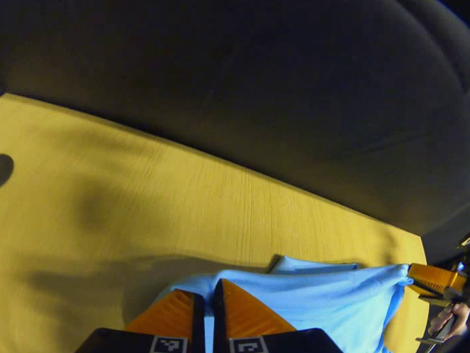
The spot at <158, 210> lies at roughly 20.4 cm from the camera.
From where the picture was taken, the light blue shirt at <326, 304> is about 18.6 cm away.
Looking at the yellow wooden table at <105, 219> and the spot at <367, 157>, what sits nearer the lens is the yellow wooden table at <105, 219>.
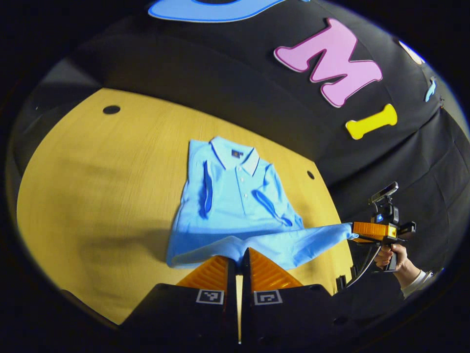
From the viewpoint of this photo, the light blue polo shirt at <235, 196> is 36.5 cm away.
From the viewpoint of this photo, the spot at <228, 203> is 34.2 cm away.
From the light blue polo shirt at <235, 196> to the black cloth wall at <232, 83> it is 34.3 cm.
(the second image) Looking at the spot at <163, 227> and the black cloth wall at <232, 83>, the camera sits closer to the spot at <163, 227>.
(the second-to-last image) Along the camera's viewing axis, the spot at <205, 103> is 17.1 cm out.
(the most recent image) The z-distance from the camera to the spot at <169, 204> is 27.1 cm.
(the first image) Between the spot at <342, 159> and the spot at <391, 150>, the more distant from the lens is the spot at <342, 159>.
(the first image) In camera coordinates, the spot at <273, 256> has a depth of 22.9 cm.
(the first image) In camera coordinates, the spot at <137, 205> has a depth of 19.6 cm.
